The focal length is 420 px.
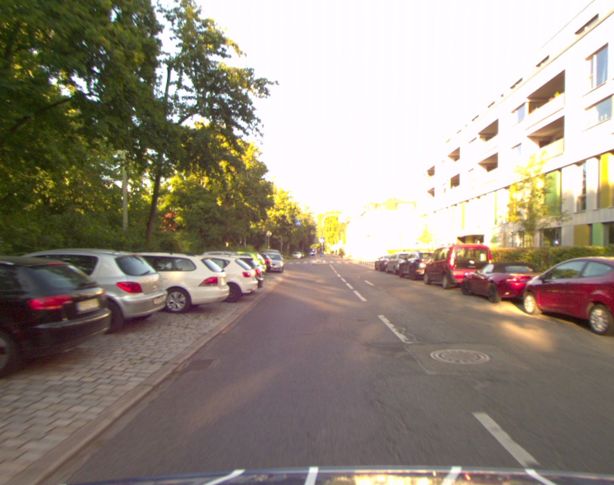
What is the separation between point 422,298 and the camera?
14521 millimetres

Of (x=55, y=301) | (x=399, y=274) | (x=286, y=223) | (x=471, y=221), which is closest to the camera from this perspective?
(x=55, y=301)

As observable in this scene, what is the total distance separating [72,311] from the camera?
547 cm

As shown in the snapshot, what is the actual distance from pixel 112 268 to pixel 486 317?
8.60 metres

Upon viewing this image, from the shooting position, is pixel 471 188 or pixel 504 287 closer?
pixel 504 287

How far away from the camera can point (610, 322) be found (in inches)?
286

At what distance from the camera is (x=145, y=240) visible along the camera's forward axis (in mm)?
16504

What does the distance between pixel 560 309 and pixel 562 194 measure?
21547 mm

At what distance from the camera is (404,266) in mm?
24522

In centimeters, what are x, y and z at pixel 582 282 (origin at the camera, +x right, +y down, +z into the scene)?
(552, 81, 833)

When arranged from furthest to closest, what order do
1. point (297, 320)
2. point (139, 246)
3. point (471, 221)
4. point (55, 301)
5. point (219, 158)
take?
point (471, 221) → point (139, 246) → point (219, 158) → point (297, 320) → point (55, 301)

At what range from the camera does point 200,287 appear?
33.6 ft

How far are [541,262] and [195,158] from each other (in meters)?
17.5

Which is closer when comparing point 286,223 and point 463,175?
point 463,175

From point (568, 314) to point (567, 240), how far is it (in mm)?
20484

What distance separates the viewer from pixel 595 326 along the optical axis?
25.1 feet

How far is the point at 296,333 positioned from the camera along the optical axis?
27.3 ft

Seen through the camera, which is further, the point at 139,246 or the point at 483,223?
the point at 483,223

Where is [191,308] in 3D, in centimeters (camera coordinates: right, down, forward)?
(-279, 162, 1020)

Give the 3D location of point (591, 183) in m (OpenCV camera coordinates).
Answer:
(16.09, -3.32, 23.69)

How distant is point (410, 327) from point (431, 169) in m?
52.2

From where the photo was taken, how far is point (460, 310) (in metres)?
11.8

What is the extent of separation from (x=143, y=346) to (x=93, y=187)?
36781 millimetres
